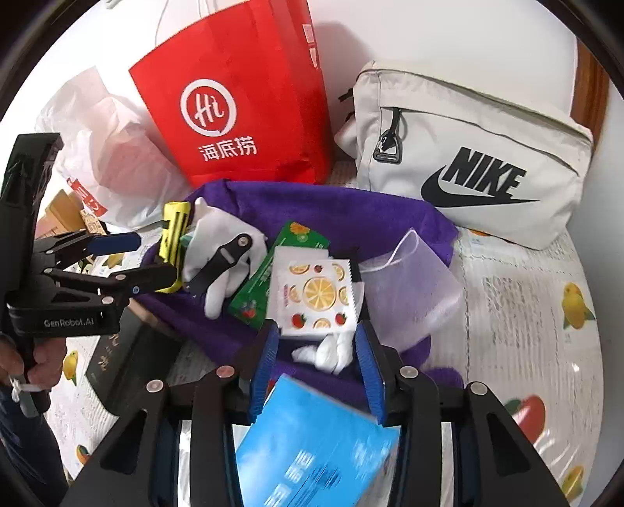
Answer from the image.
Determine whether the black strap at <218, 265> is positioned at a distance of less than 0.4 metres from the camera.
yes

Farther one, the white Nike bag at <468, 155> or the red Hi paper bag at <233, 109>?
the red Hi paper bag

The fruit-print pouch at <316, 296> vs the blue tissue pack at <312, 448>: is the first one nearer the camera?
no

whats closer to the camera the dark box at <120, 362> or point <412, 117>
the dark box at <120, 362>

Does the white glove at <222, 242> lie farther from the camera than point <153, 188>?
no

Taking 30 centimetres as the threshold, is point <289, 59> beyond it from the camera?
no

